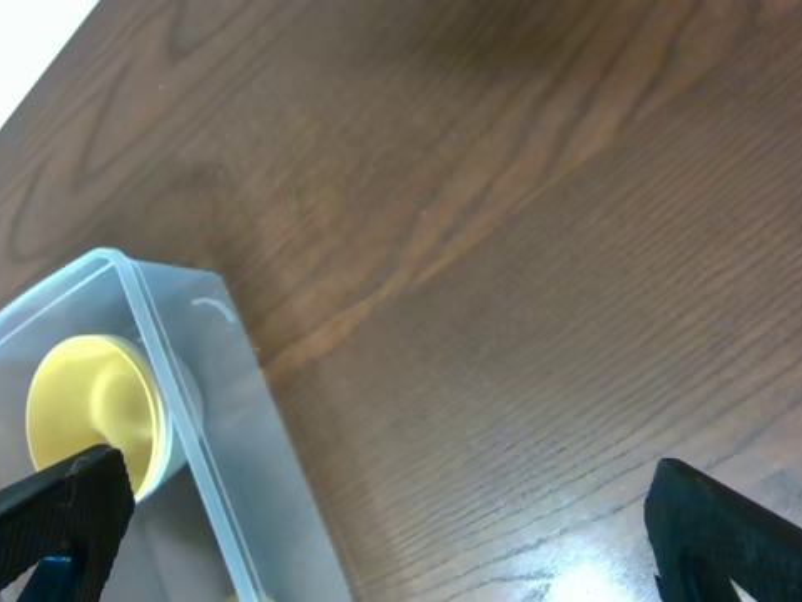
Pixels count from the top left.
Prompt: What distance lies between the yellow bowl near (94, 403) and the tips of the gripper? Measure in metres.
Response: 0.336 m

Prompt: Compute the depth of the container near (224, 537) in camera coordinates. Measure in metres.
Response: 0.273 m

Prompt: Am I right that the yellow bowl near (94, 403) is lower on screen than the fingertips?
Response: no

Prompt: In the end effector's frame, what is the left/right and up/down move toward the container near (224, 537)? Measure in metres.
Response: 0.080 m to the left, then 0.152 m down

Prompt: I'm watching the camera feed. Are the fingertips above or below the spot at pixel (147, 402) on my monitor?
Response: below

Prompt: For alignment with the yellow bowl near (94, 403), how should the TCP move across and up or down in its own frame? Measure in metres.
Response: 0.196 m to the left, then 0.146 m down

